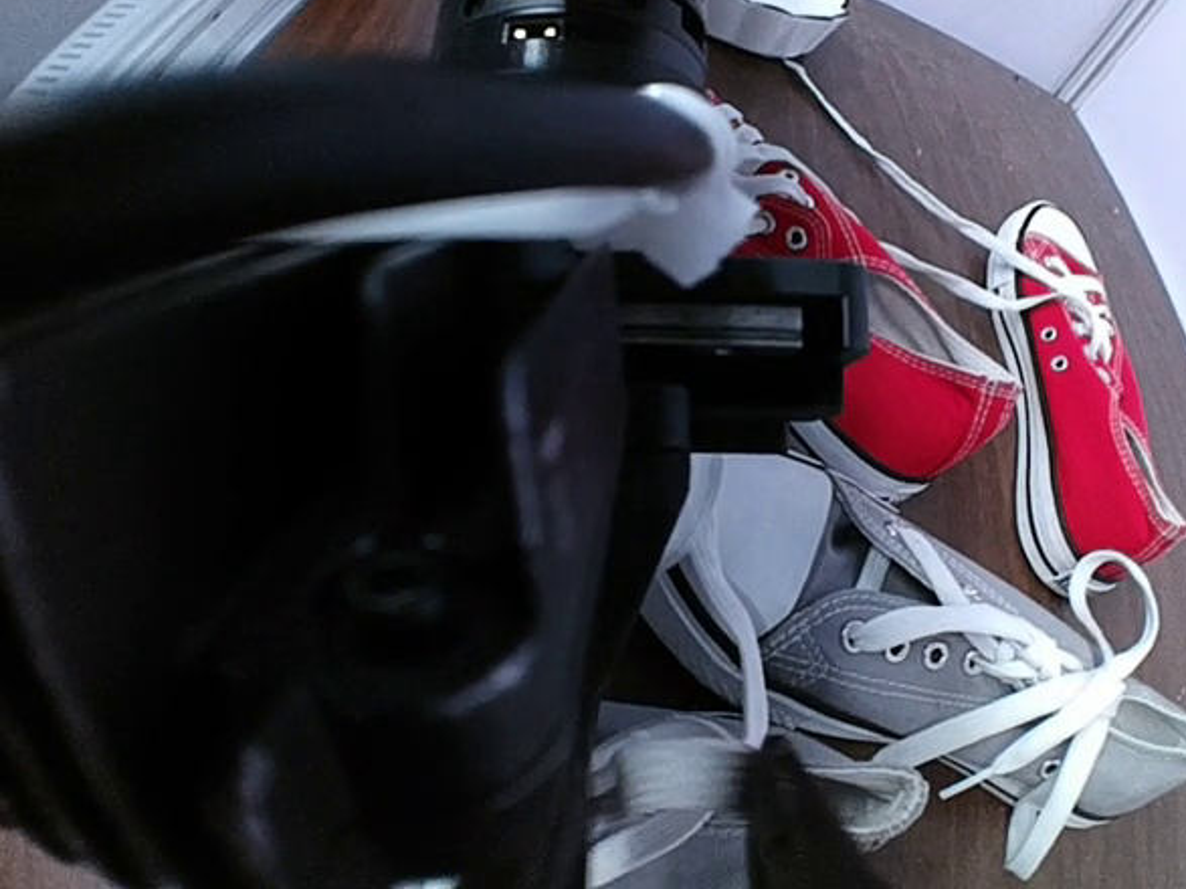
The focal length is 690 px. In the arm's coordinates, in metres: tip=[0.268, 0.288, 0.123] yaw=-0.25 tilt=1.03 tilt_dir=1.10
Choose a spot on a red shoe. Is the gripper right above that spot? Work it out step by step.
Red shoe: at (926, 399)
Going straight down, the gripper lands at: (541, 778)
Gap right in the picture ~ 0.120 m
Gap up in the picture ~ 0.123 m
Picture right, in the arm's axes = (cos(yaw), sin(yaw)) = (cos(-0.25), sin(-0.25)) = (0.969, -0.247)
Picture up, in the arm's axes = (-sin(yaw), cos(yaw)) = (0.247, 0.969)
Move = gap right * picture right + gap up * picture up = 0.120 * (0.969, -0.247) + 0.123 * (0.247, 0.969) = (0.147, 0.090) m
Target = tip + move = (0.268, 0.288) + (0.147, 0.090) = (0.415, 0.378) m
Distance to move = sqrt(0.147**2 + 0.090**2) = 0.172 m
Lined up (within 0.02 m)? 0.172 >= 0.02, so no
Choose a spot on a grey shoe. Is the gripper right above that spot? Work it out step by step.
Grey shoe: at (797, 580)
Going straight down, the gripper lands at: (541, 778)
Gap right in the picture ~ 0.063 m
Gap up in the picture ~ 0.055 m
Picture right, in the arm's axes = (cos(yaw), sin(yaw)) = (cos(-0.25), sin(-0.25)) = (0.969, -0.247)
Picture up, in the arm's axes = (-sin(yaw), cos(yaw)) = (0.247, 0.969)
Move = gap right * picture right + gap up * picture up = 0.063 * (0.969, -0.247) + 0.055 * (0.247, 0.969) = (0.075, 0.038) m
Target = tip + move = (0.268, 0.288) + (0.075, 0.038) = (0.343, 0.326) m
Distance to move = sqrt(0.075**2 + 0.038**2) = 0.084 m
Lined up (within 0.02 m)? 0.084 >= 0.02, so no
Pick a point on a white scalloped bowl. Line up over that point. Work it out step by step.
White scalloped bowl: at (774, 9)
Going straight down, the gripper lands at: (541, 778)
Gap right in the picture ~ 0.098 m
Gap up in the picture ~ 0.412 m
Picture right, in the arm's axes = (cos(yaw), sin(yaw)) = (cos(-0.25), sin(-0.25)) = (0.969, -0.247)
Picture up, in the arm's axes = (-sin(yaw), cos(yaw)) = (0.247, 0.969)
Move = gap right * picture right + gap up * picture up = 0.098 * (0.969, -0.247) + 0.412 * (0.247, 0.969) = (0.197, 0.375) m
Target = tip + move = (0.268, 0.288) + (0.197, 0.375) = (0.465, 0.663) m
Distance to move = sqrt(0.197**2 + 0.375**2) = 0.424 m
Lined up already (within 0.02 m)? 0.424 >= 0.02, so no
